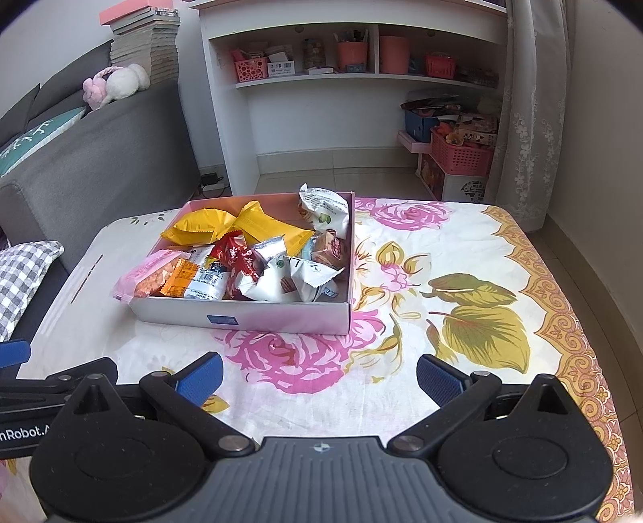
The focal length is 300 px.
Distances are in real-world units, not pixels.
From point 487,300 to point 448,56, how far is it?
97.3 centimetres

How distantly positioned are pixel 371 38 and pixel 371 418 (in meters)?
1.10

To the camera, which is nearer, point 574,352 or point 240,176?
point 574,352

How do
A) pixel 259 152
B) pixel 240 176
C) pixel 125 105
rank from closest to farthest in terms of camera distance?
pixel 125 105, pixel 240 176, pixel 259 152

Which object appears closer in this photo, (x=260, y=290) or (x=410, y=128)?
(x=260, y=290)

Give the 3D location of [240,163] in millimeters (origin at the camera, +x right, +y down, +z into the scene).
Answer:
(-292, -428, 967)

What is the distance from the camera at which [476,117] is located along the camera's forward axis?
78.4 centimetres

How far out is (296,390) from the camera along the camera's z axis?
0.25 meters

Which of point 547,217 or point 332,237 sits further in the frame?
point 547,217

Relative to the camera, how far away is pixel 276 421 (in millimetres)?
232

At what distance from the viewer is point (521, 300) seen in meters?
0.30

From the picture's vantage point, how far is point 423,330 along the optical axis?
28.9cm

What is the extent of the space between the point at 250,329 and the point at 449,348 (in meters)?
0.20

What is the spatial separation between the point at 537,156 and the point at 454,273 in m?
0.66

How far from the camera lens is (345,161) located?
1.25 m

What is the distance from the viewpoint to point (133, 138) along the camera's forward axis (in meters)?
0.66

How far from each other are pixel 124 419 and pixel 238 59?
1.09 metres

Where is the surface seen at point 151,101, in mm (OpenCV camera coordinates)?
(-552, -588, 707)

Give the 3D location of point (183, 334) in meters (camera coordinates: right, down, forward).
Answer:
(-0.153, 0.055, 0.301)

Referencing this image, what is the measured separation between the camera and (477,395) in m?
0.07

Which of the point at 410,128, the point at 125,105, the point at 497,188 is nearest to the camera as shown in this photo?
the point at 125,105

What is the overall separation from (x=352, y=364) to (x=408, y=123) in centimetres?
113.8

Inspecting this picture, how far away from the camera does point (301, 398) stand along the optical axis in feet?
0.81
